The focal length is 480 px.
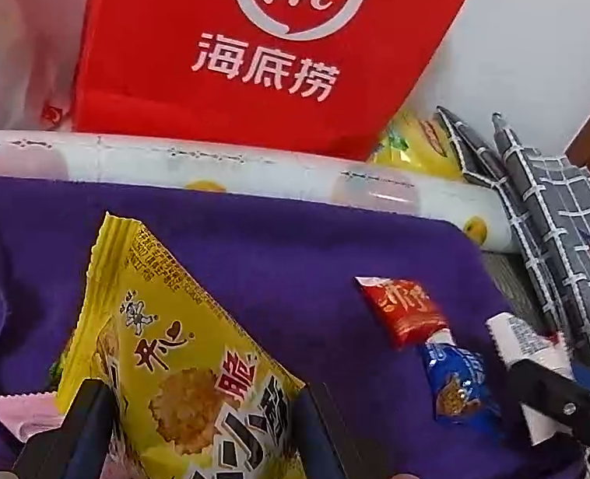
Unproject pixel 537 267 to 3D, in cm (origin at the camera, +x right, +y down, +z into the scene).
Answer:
(22.2, 2.2, 39.6)

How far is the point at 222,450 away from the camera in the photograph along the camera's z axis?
10.3cm

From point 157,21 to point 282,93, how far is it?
3.72 inches

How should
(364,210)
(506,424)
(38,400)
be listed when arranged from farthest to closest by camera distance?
1. (364,210)
2. (506,424)
3. (38,400)

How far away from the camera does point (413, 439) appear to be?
23.3 cm

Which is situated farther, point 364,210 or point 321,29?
point 364,210

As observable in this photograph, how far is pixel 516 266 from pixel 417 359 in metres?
0.233

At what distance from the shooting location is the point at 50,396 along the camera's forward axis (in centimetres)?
15.0

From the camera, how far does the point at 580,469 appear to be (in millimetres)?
228

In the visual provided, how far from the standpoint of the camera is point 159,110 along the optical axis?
28.6 cm

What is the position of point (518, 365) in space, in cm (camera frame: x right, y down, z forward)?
(10.7, 5.5, 20.2)

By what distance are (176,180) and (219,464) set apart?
0.581 feet

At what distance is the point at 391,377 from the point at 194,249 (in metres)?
0.130

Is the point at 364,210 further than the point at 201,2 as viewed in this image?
Yes

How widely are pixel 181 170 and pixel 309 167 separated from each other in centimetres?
8.5

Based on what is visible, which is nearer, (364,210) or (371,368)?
(371,368)

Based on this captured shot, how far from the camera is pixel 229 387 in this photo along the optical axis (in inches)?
4.27

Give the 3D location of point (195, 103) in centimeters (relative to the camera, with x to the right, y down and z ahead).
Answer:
(-6.0, -8.7, 29.1)

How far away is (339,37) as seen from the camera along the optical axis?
28.6 cm

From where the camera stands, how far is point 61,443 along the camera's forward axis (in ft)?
0.258

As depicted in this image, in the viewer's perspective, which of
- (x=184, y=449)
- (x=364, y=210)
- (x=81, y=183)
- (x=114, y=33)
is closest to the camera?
(x=184, y=449)

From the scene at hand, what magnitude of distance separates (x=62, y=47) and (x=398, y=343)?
31.5 cm

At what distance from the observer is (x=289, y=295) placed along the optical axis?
0.880 ft
